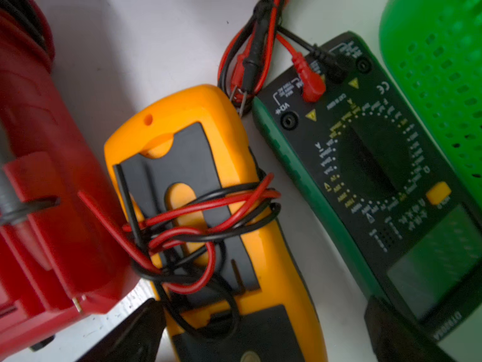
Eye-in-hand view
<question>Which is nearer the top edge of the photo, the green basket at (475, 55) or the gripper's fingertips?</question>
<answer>the green basket at (475, 55)</answer>
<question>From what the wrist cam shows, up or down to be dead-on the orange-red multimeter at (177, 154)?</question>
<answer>up</answer>
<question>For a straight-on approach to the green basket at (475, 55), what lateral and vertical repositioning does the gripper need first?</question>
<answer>right: 0.095 m; up: 0.095 m</answer>
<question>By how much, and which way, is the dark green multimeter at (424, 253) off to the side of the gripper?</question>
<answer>right: 0.088 m</answer>
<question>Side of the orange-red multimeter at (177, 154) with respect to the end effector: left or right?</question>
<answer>left</answer>
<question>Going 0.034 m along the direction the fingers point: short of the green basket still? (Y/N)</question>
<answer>Y</answer>
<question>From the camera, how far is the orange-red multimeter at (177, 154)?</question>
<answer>0.089 m</answer>
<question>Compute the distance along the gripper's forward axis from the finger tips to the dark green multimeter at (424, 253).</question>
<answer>0.028 m</answer>
